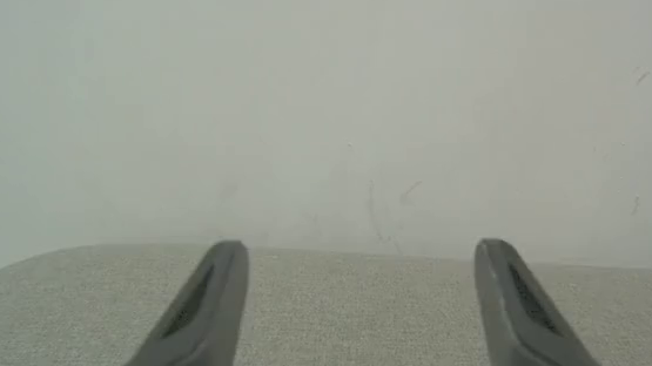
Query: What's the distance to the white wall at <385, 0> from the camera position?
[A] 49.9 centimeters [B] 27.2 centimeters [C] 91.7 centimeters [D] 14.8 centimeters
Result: A
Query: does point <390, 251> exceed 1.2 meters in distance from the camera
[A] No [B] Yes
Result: A
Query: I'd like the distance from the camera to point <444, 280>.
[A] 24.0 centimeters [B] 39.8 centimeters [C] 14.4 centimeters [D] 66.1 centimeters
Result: B
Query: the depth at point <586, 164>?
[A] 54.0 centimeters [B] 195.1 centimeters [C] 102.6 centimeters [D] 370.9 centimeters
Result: A
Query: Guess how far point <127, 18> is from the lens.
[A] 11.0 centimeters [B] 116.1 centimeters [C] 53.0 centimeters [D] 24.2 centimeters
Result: C
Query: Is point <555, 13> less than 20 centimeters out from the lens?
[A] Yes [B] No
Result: B
